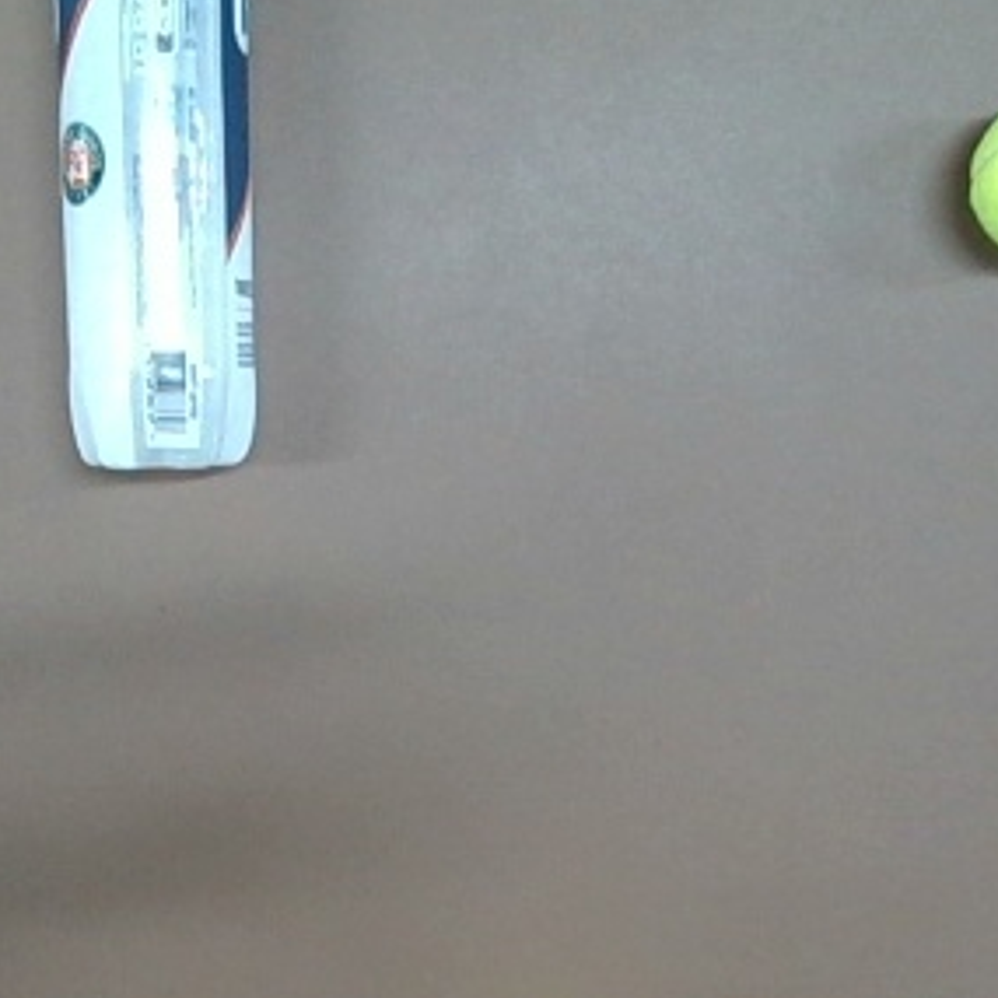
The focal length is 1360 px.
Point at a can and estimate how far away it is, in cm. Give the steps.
Pixel: (155, 176)
Edges: (61, 182), (250, 176)
Size in pixels = √((250 − 61)² + (182 − 176)²) = 189 px
True size ≈ 7.2 cm
Depth = focal length × true size ÷ size in pixels = 1360 × 7.2 ÷ 189 = 51.8 cm
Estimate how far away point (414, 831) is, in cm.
63.4
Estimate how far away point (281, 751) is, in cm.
62.7
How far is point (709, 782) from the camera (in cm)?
62.9
